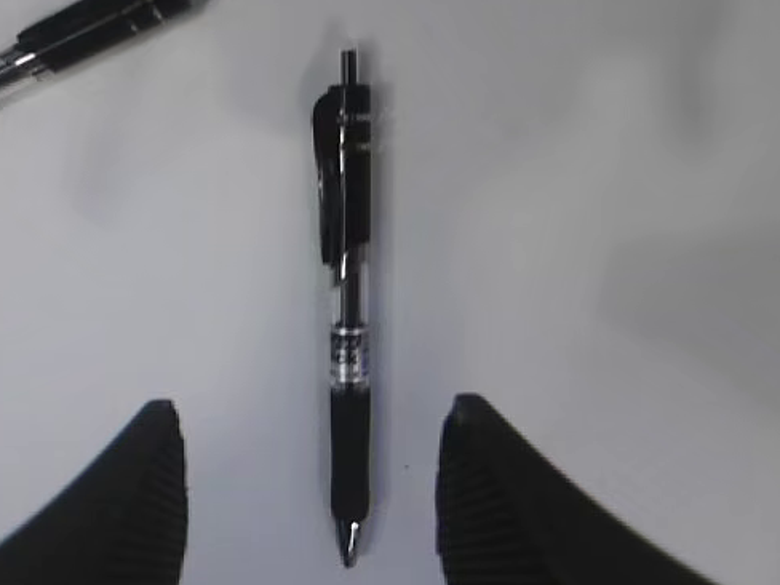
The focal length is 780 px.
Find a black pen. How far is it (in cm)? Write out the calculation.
Pixel: (349, 302)
Opposite edges: (342, 50), (342, 561)
Size in pixels = 561 - 50 = 511 px
Real size: about 14.9 cm
Depth = focal length * real size / size in pixels = 780 * 14.9 / 511 = 22.7 cm
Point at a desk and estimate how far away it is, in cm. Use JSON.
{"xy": [628, 112], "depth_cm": 20.8}
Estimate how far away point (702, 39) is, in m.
0.20
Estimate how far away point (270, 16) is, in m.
0.21
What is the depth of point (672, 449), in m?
0.22
